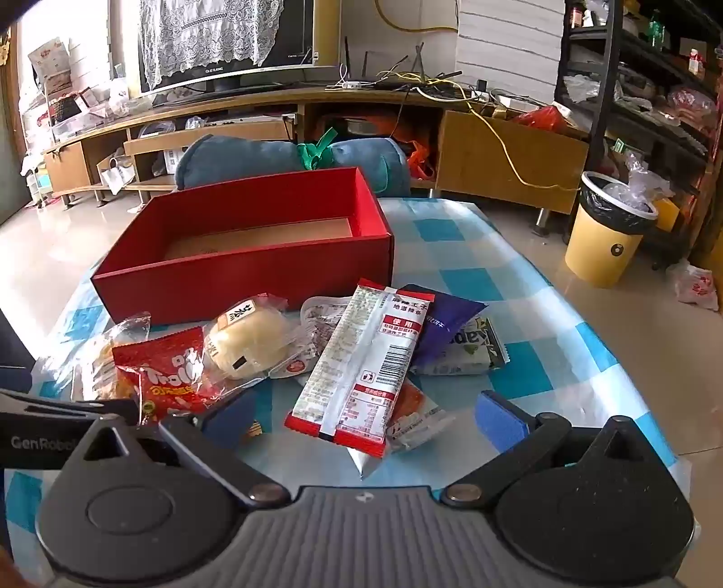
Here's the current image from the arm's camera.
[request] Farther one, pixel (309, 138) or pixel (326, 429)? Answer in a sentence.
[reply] Depth comparison of pixel (309, 138) and pixel (326, 429): the farther is pixel (309, 138).
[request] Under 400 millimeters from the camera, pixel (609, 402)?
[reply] Yes.
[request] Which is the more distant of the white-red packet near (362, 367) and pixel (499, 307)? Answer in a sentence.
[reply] Of the two, the white-red packet near (362, 367) and pixel (499, 307), the farther is pixel (499, 307).
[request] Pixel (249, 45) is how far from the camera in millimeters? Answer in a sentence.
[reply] The estimated depth of pixel (249, 45) from the camera is 796 millimeters.
